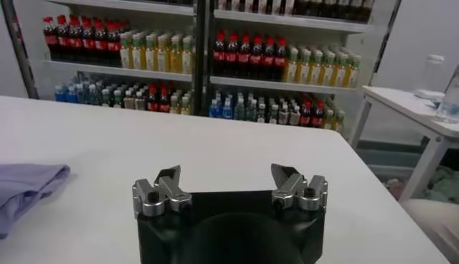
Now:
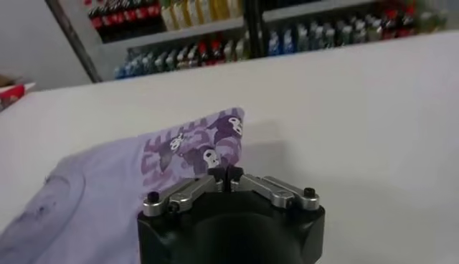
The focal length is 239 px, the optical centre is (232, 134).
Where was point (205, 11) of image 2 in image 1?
[161, 61]
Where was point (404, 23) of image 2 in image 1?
[316, 113]
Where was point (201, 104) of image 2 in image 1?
[119, 140]
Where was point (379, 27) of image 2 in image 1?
[298, 112]
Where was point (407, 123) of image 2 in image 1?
[259, 184]
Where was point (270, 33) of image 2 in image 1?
[214, 93]
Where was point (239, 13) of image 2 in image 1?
[190, 70]
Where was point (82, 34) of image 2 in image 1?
[31, 46]
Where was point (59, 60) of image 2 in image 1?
out of view
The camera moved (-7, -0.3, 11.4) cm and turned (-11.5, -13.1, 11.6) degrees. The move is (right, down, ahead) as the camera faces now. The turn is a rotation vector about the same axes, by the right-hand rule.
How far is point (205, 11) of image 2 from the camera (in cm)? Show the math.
Match in image 1: (161, 61)
Lens distortion: small
With the camera's turn undone = (161, 61) rotated by (11.5, 13.1, -11.6) degrees = (196, 21)
Parallax in y = 21 - 11 = 10 px
Pixels from centre = 21 - 134 = -113 px
Depth = (focal length * move down - pixels from centre * move ahead) / parallax = (239 * (-0.3) - (-113) * 11.4) / 10 = (-71.7 - (-1288.2)) / 10 = 1216.5 / 10 = 121.7 cm
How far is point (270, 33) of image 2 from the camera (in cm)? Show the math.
Match in image 1: (214, 93)
Lens distortion: small
With the camera's turn undone = (214, 93) rotated by (11.5, 13.1, -11.6) degrees = (256, 40)
Parallax in x = 256 - 270 = -14 px
Pixels from centre = 256 - 232 = 24 px
Depth = (focal length * move right - pixels from centre * move ahead) / parallax = (239 * (-7) - 24 * 11.4) / (-14) = (-1673 - 273.6) / (-14) = -1946.6 / (-14) = 139.0 cm
